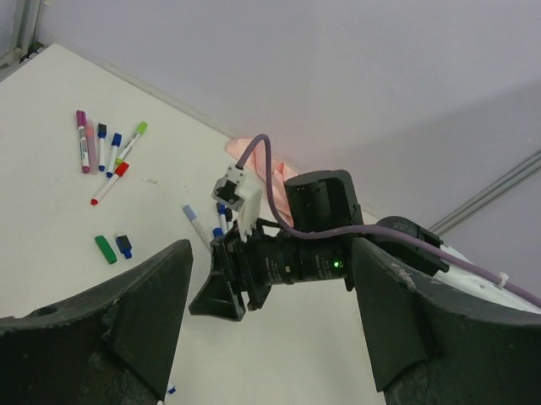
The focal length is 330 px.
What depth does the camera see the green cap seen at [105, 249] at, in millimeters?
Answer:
Around 437 mm
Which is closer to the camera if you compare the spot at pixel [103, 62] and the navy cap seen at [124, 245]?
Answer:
The navy cap seen at [124, 245]
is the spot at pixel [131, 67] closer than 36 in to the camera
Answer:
Yes
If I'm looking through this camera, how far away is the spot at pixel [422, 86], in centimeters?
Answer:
Around 77 cm
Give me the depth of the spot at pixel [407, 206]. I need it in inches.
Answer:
Around 41 in
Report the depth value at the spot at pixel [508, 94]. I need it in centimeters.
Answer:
Around 79 cm
